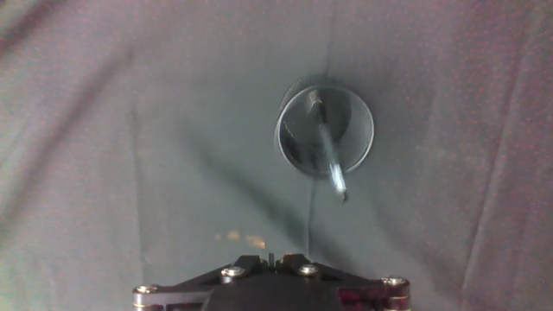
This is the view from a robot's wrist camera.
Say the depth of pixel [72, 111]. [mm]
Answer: 434
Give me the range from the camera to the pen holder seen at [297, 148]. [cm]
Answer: 43.5
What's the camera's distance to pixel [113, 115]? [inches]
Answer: 17.1
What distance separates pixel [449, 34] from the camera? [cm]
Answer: 42.0
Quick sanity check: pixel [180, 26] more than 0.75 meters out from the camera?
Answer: No.
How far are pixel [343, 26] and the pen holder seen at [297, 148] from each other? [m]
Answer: 0.140
